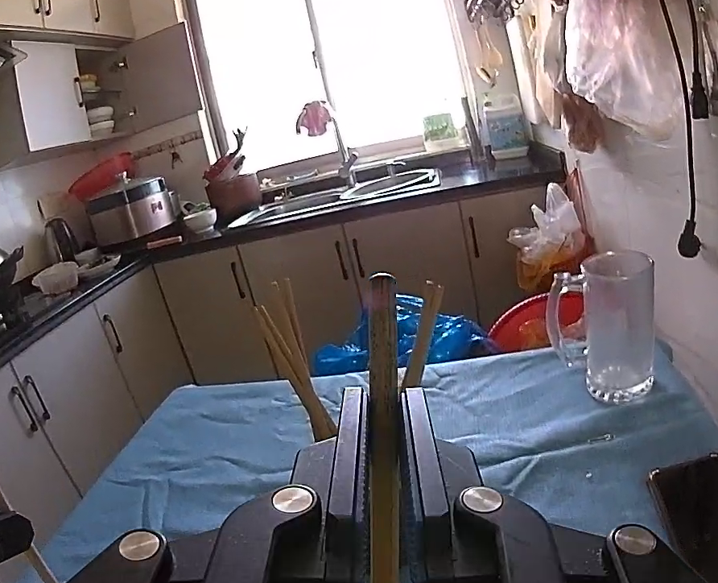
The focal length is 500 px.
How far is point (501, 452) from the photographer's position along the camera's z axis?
18.38 inches

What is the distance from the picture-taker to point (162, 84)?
1.999m

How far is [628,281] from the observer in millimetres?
438

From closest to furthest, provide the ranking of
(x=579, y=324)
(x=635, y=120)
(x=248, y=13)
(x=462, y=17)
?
(x=635, y=120), (x=579, y=324), (x=462, y=17), (x=248, y=13)

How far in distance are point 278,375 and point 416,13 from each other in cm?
157.8

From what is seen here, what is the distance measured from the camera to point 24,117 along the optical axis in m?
1.361

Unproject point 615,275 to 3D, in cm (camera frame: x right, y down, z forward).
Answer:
(27.9, -1.5, 48.8)

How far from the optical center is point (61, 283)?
1.420m

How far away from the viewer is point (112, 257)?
5.318 feet

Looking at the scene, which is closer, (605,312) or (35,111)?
(605,312)

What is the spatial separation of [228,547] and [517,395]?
53.6 cm

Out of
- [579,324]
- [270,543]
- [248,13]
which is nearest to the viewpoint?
[270,543]

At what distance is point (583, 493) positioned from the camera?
385 mm

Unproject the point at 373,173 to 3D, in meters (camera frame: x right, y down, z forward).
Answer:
(0.055, -0.474, 1.958)

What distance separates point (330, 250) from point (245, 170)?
77.1 centimetres

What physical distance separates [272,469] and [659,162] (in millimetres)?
752

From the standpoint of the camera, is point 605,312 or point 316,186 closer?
point 605,312

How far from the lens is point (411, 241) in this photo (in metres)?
1.540

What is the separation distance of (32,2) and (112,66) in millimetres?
718

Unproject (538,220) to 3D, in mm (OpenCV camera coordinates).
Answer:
(465, -183, 1215)

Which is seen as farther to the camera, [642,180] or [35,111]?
[35,111]

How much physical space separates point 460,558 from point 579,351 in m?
0.598

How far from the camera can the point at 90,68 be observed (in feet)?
6.322
